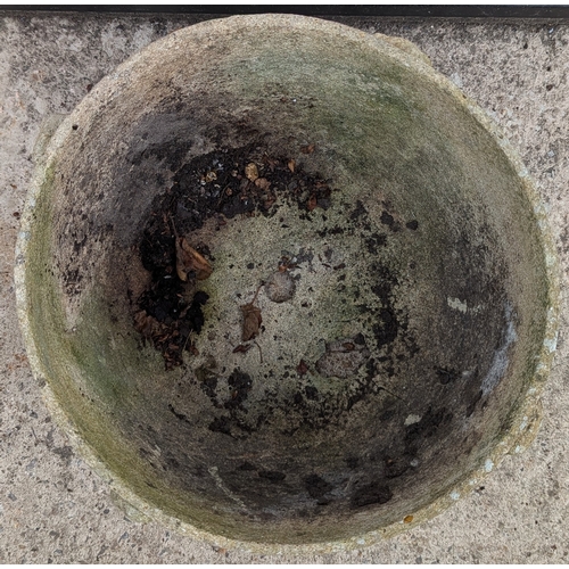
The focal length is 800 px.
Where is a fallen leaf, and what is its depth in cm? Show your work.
Position in the image: (250, 319)
Edge pixels: (248, 340), (258, 287)
Size in the image = √((258 - 248)² + (340 - 287)²) = 54 px
Physical size ≈ 5.0 cm
Distance from the camera = focal length × physical size / size in the image = 800 × 5.0 / 54 = 74.1 cm
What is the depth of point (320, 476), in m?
0.665
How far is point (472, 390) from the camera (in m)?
0.630
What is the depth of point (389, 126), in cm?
63.5
